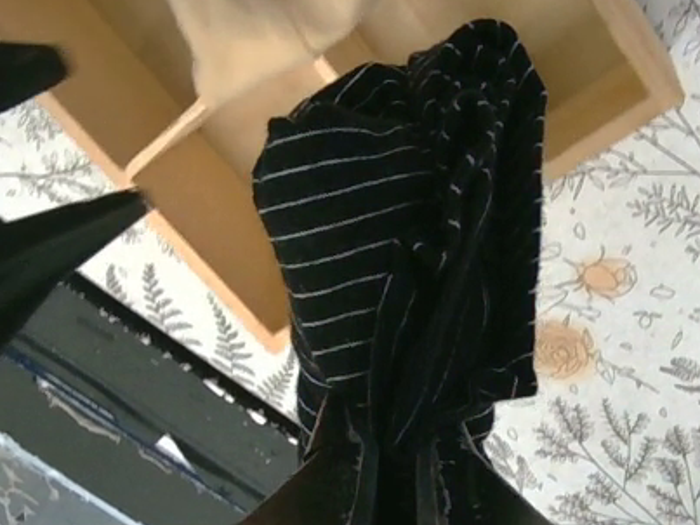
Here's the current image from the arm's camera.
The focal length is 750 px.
the spot at pixel (216, 89) vs the spot at pixel (640, 164), which is further away
Answer:
the spot at pixel (640, 164)
For the log: distance between the spot at pixel (216, 89) and the spot at pixel (19, 51)?
Answer:
~43 mm
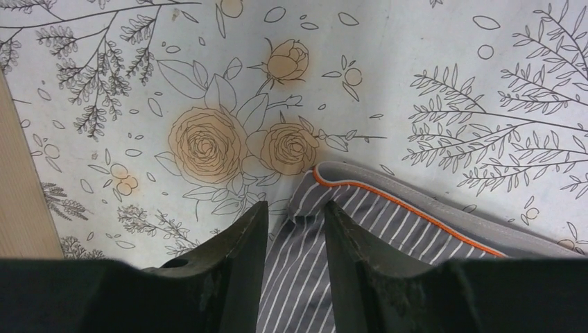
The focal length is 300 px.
the spot at pixel (319, 107) vs the spot at pixel (175, 250), which is further away
Answer:
the spot at pixel (175, 250)
For the log: distance between the spot at pixel (319, 107) and the spot at pixel (263, 62)?
Answer:
~32 mm
